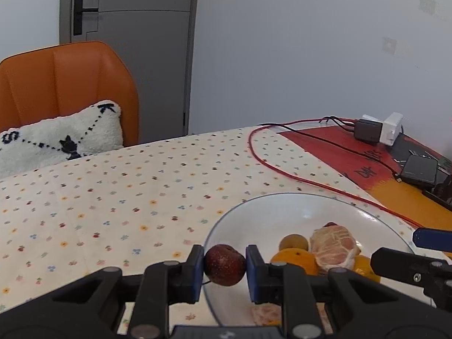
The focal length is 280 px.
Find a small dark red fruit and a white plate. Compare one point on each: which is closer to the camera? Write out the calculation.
Small dark red fruit: at (224, 267), depth: about 12.6 cm
White plate: at (259, 222), depth: about 27.4 cm
Depths: 12.6 < 27.4
Closer: small dark red fruit
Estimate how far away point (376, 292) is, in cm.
7.7
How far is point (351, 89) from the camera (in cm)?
87.5
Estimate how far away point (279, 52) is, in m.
1.12
